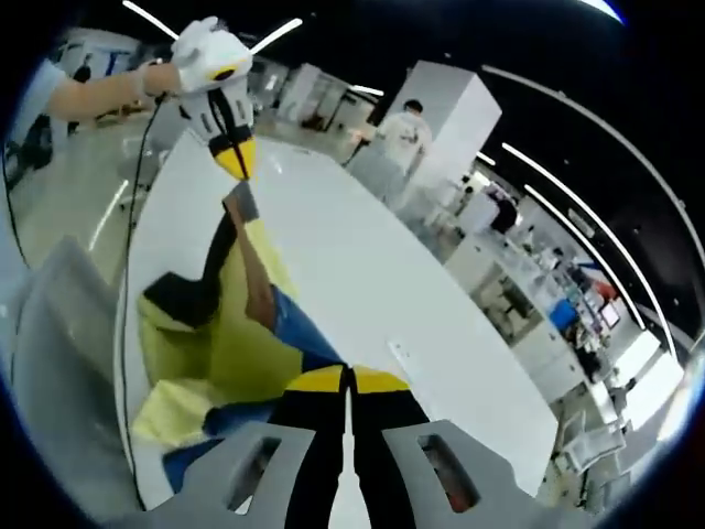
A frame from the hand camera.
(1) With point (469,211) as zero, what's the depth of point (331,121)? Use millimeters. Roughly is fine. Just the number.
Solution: 3604
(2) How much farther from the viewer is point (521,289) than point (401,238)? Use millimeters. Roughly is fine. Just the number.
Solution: 671
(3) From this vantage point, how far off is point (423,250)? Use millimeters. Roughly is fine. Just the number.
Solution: 1107
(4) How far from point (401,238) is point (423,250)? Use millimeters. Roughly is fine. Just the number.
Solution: 131
